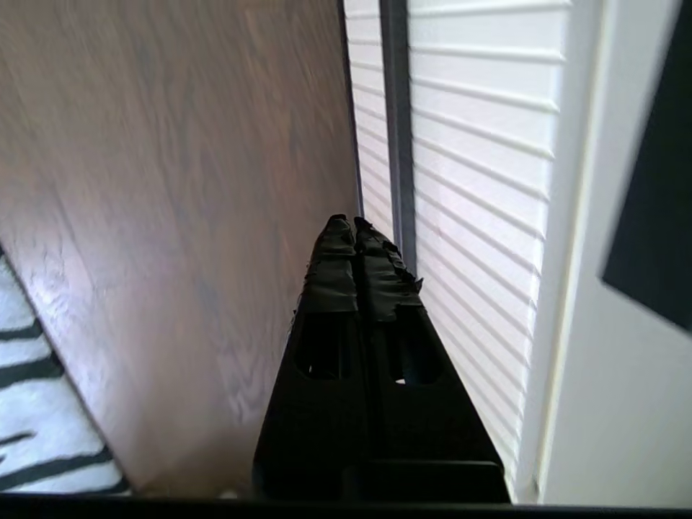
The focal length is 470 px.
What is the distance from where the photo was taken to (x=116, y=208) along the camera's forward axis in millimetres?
570

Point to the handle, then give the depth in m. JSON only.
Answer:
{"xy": [398, 130], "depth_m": 0.359}

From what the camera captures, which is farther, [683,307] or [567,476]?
[567,476]

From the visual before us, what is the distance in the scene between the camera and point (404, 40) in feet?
1.080

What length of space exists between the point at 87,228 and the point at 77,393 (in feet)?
0.860

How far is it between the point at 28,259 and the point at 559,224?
601mm

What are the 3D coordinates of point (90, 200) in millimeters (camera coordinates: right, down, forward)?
(-322, -74, 555)

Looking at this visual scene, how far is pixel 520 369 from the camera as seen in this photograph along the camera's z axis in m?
0.296

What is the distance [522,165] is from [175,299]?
53.5cm

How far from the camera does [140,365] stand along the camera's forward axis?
0.669 meters

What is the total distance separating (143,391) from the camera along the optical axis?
68.7 cm

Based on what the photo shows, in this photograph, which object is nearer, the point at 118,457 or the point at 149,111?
the point at 149,111

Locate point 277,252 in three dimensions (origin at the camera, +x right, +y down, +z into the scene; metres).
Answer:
(-0.101, -0.010, 0.669)

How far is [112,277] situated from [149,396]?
0.210 m

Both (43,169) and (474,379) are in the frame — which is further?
(43,169)

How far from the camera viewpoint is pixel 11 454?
2.127 ft

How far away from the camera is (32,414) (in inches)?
25.03

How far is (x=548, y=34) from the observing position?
0.207 meters
